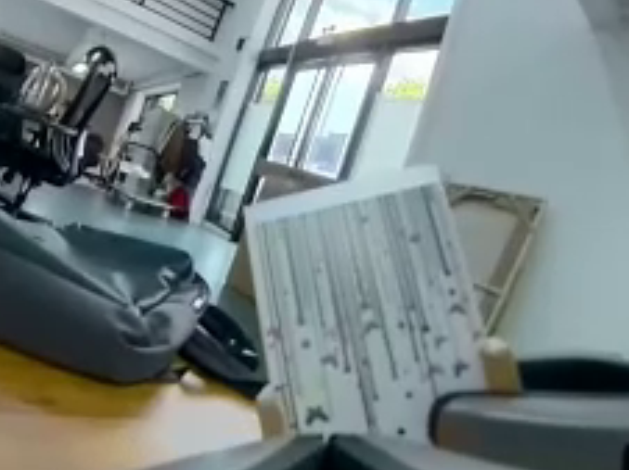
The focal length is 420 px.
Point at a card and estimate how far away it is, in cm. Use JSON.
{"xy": [371, 310], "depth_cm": 16.0}
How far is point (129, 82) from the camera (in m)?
6.003
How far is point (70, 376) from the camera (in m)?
0.378
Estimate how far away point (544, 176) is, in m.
2.174
